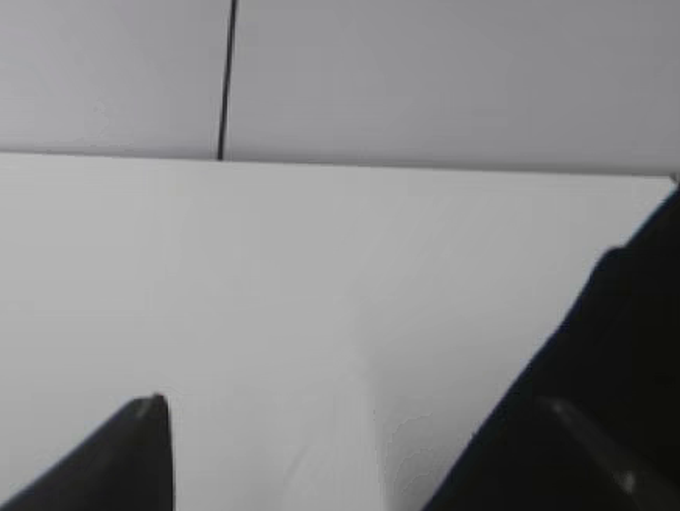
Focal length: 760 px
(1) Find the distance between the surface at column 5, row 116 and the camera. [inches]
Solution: ~20.2 in
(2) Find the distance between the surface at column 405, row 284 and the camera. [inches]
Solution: ~19.1 in
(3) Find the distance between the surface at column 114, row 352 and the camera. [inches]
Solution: ~16.1 in
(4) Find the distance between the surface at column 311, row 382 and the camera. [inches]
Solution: ~16.2 in
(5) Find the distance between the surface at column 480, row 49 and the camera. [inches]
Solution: ~20.2 in
